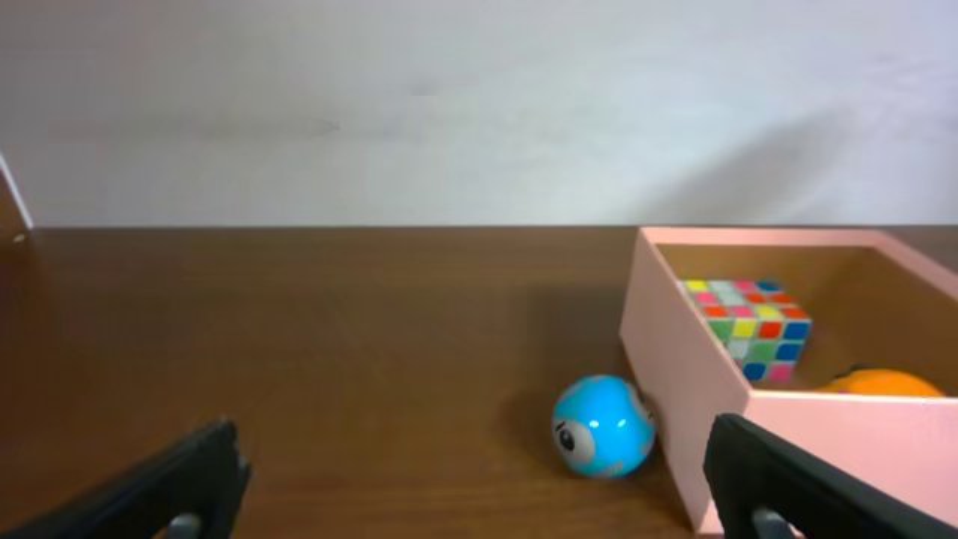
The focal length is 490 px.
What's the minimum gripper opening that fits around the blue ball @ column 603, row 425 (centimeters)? 5.4 centimeters.
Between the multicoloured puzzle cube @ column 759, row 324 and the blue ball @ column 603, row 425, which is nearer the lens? The blue ball.
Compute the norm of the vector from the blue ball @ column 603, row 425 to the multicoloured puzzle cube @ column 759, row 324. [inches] 6.3 inches.
